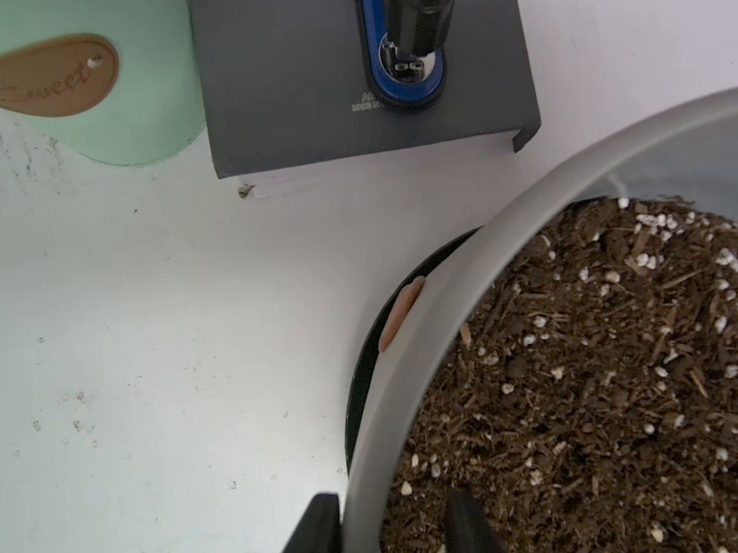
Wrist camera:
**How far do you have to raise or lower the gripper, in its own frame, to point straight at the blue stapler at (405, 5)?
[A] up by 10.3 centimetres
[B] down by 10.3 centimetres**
[A]

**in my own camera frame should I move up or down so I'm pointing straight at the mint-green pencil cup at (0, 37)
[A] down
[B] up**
[B]

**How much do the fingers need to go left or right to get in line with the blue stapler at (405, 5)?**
right by 0.3 centimetres

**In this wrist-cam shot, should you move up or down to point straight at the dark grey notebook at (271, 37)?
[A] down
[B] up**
[B]

